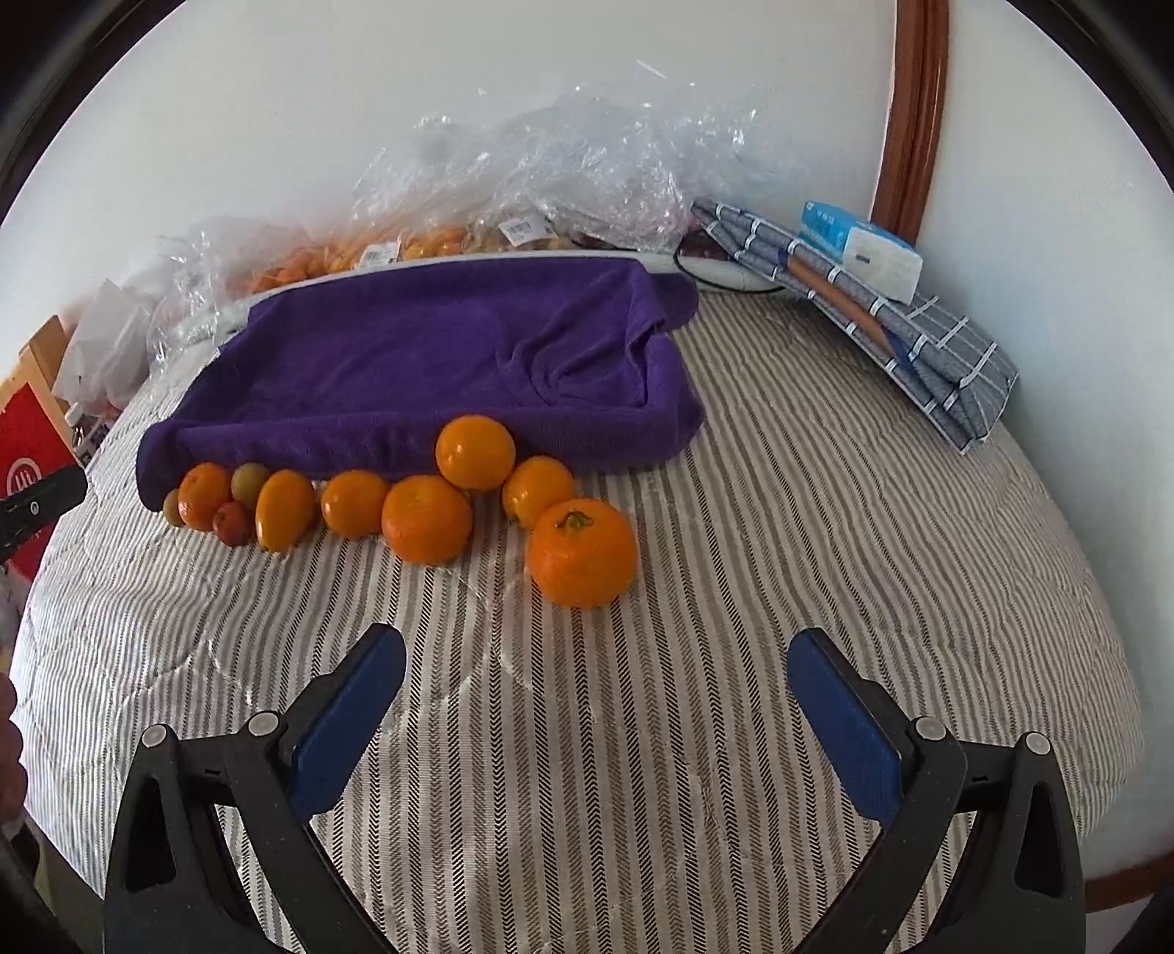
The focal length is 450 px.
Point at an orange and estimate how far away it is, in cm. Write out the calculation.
Position in the image: (580, 551)
Endpoints: (528, 547), (637, 559)
Size in the image = √((637 − 528)² + (559 − 547)²) = 110 px
Actual size ≈ 4.1 cm
Distance = focal length × actual size ÷ size in the image = 450 × 4.1 ÷ 110 = 16.8 cm
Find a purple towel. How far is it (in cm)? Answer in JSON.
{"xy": [352, 372], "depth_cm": 27.8}
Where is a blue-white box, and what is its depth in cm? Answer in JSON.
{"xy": [886, 263], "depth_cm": 31.3}
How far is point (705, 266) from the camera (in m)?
0.35
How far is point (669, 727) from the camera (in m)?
0.15
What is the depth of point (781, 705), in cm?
15.1
